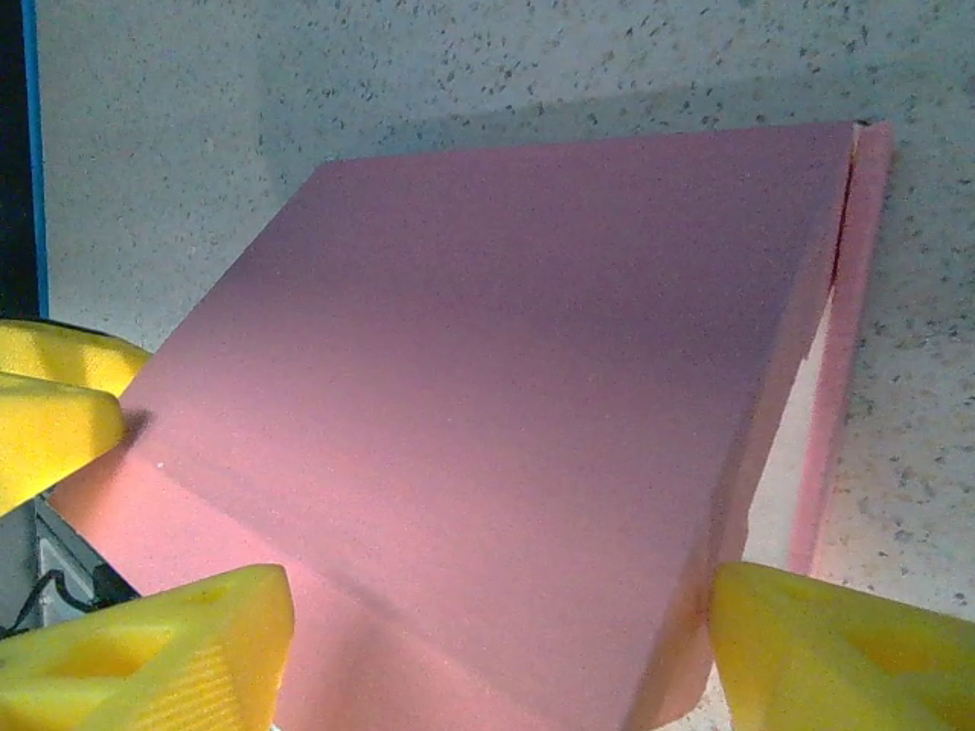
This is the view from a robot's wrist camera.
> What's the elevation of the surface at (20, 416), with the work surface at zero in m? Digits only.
0.140
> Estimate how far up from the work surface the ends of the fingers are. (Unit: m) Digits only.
0.108
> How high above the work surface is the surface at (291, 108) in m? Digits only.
0.000
